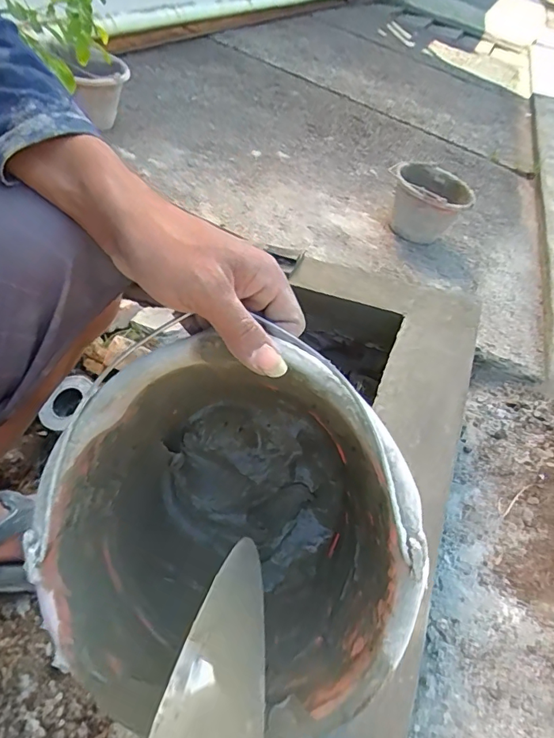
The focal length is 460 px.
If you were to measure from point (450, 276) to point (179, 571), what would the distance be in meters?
1.247

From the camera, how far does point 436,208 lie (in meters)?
1.322

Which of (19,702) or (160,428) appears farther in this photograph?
(19,702)

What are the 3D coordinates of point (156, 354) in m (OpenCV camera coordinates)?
(-0.070, -0.008, 0.267)

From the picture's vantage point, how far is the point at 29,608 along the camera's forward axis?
0.476 m

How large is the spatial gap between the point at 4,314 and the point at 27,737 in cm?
39.9

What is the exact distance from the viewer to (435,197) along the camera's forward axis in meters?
1.294

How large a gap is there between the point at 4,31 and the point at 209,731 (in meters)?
0.407

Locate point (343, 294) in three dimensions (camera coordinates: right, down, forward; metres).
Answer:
(0.135, -0.152, 0.929)

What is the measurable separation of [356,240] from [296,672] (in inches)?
47.95

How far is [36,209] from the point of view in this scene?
26.4 centimetres

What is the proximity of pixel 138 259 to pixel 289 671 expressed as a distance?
0.289m

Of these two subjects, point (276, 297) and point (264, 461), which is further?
point (264, 461)

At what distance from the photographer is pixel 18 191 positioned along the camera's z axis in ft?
0.868

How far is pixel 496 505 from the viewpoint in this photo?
912mm

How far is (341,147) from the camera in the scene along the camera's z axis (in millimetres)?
1873

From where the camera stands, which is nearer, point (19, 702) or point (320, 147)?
point (19, 702)

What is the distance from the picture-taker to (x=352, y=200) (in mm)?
1546

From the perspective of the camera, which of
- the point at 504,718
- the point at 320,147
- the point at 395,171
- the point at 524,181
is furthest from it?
the point at 524,181

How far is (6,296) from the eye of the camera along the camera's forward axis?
0.263 meters

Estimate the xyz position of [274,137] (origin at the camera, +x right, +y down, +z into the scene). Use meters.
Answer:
(-0.010, -0.891, 1.762)

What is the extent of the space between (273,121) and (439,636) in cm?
184.3

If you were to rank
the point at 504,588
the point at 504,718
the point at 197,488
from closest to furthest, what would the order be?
the point at 197,488 → the point at 504,718 → the point at 504,588
